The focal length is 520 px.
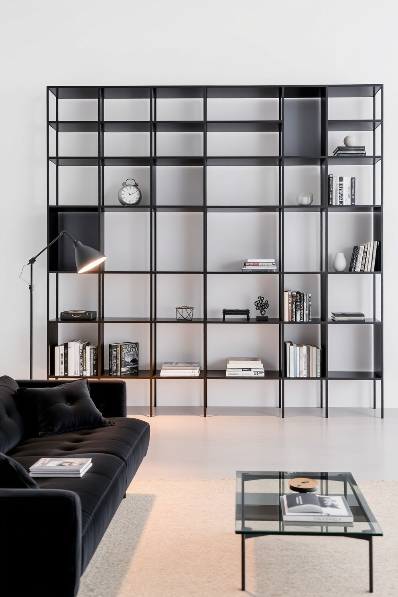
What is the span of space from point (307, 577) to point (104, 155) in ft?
12.8

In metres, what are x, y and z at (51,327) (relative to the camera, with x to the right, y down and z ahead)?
(-1.31, 0.26, 4.64)

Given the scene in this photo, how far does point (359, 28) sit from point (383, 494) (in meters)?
4.01

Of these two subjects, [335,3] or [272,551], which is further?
[335,3]

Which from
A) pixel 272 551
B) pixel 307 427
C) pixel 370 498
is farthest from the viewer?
pixel 307 427

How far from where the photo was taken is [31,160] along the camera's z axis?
4.79m

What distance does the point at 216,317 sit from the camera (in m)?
4.83

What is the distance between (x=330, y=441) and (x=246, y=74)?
3.27 meters

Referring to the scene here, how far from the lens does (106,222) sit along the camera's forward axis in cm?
484

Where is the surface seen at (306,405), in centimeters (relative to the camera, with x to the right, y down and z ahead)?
(100, 99, 484)

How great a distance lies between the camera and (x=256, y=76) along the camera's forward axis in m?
4.73

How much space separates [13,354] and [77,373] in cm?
78

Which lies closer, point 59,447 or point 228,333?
point 59,447

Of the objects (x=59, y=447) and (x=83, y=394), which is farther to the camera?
(x=83, y=394)

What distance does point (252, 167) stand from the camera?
4785mm

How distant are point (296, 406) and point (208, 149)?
8.25ft

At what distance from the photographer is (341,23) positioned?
471 cm

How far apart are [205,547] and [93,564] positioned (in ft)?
1.58

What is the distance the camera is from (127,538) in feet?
7.73

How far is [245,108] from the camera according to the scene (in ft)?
15.6

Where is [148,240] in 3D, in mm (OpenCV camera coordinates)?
(-468, -539, 4836)

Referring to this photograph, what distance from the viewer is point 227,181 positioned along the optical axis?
4.81m

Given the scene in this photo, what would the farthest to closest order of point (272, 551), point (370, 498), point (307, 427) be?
point (307, 427)
point (370, 498)
point (272, 551)
